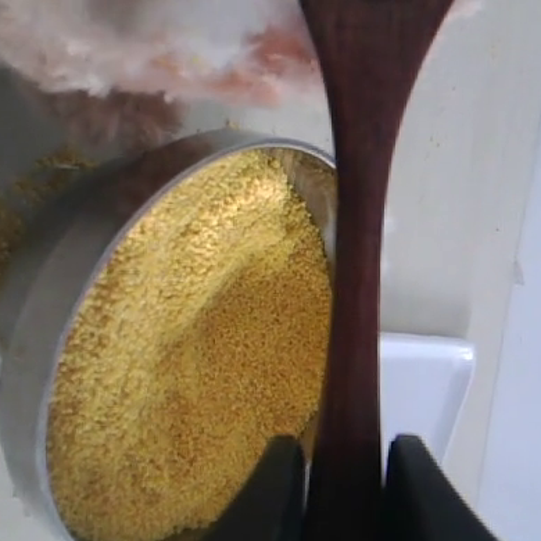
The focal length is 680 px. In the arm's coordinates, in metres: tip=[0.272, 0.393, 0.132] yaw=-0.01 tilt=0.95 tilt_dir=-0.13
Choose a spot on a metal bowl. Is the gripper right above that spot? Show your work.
Metal bowl: at (81, 228)
Spot straight below the gripper: (22, 325)
Gap right in the image ≈ 0.013 m
Gap up in the image ≈ 0.024 m
Image right, in the arm's axes = (cos(yaw), sin(yaw)) = (cos(-0.01), sin(-0.01)) = (1.000, -0.010)
Image up, in the arm's axes = (-sin(yaw), cos(yaw)) = (0.010, 1.000)
Move = gap right × image right + gap up × image up = 0.013 × (1.000, -0.010) + 0.024 × (0.010, 1.000) = (0.013, 0.024) m
Target = tip + move = (0.272, 0.393) + (0.013, 0.024) = (0.285, 0.417) m
Length of the move = √(0.013² + 0.024²) = 0.027 m
Lined up (within 0.02 m)? 0.027 ≥ 0.02, so no
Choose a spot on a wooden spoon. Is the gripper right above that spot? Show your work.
Wooden spoon: at (371, 42)
Spot straight below the gripper: (22, 325)
Gap right in the image ≈ 0.016 m
Gap up in the image ≈ 0.071 m
Image right, in the arm's axes = (cos(yaw), sin(yaw)) = (cos(-0.01), sin(-0.01)) = (1.000, -0.010)
Image up, in the arm's axes = (-sin(yaw), cos(yaw)) = (0.010, 1.000)
Move = gap right × image right + gap up × image up = 0.016 × (1.000, -0.010) + 0.071 × (0.010, 1.000) = (0.017, 0.071) m
Target = tip + move = (0.272, 0.393) + (0.017, 0.071) = (0.289, 0.464) m
Length of the move = √(0.017² + 0.071²) = 0.073 m
Lined up (within 0.02 m)? 0.073 ≥ 0.02, so no
